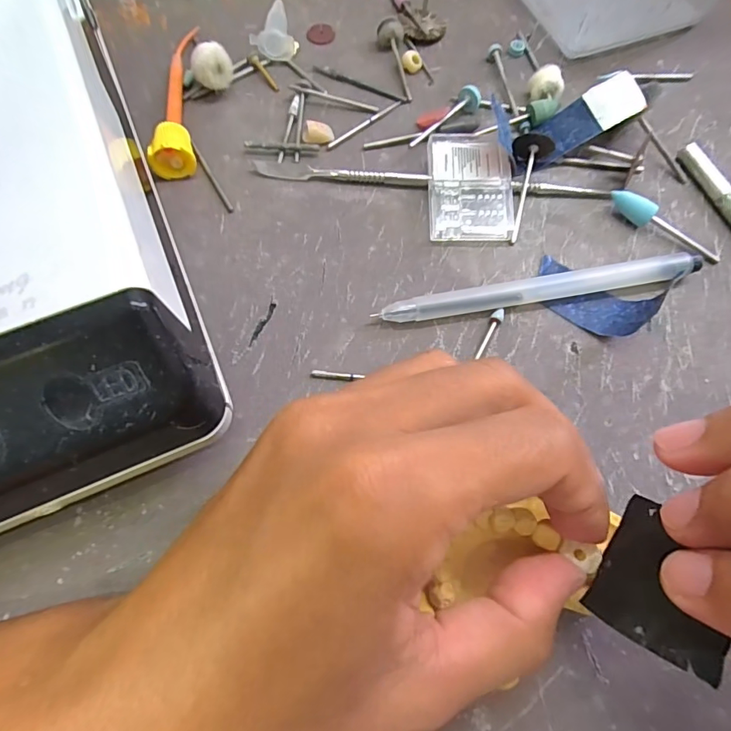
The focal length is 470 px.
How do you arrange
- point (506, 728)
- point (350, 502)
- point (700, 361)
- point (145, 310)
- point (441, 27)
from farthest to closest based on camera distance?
point (441, 27) → point (700, 361) → point (506, 728) → point (145, 310) → point (350, 502)

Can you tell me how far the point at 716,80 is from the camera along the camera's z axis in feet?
0.749

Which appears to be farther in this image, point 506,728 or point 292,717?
point 506,728

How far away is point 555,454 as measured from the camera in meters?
0.100

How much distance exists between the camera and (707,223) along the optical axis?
19.9 centimetres

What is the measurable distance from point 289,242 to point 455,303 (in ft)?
0.236

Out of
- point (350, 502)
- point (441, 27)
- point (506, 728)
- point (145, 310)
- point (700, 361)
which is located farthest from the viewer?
point (441, 27)

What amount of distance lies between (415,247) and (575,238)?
2.65 inches

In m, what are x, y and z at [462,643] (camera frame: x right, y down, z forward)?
(0.022, 0.064, 0.108)

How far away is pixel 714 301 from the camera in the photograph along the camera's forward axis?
0.185m

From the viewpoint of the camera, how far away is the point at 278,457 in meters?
0.099

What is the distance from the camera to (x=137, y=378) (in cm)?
10.9

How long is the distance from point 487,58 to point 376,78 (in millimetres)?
56

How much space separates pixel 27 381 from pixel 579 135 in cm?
21.8

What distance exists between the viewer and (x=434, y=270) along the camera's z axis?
0.188 metres

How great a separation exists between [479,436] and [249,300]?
11.6 centimetres

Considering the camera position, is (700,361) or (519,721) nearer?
(519,721)

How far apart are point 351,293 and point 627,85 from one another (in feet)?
0.475

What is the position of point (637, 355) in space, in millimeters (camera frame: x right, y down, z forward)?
(103, -4, 177)

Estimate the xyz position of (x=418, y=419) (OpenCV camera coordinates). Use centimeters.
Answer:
(1.2, 1.2, 10.6)

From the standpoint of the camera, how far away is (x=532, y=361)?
17.5 cm

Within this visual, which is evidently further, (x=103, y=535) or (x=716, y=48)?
(x=716, y=48)

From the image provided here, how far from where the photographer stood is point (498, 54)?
8.82 inches
